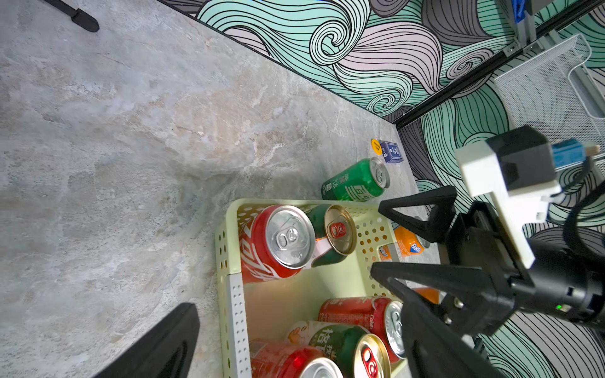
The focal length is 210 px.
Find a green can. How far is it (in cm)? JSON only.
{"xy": [364, 180], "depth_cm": 34.2}
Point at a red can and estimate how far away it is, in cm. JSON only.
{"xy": [375, 312], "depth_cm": 24.2}
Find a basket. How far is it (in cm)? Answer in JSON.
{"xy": [259, 309], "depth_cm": 26.5}
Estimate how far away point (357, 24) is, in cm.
47.7
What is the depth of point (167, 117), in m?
0.28
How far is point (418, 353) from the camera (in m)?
0.08
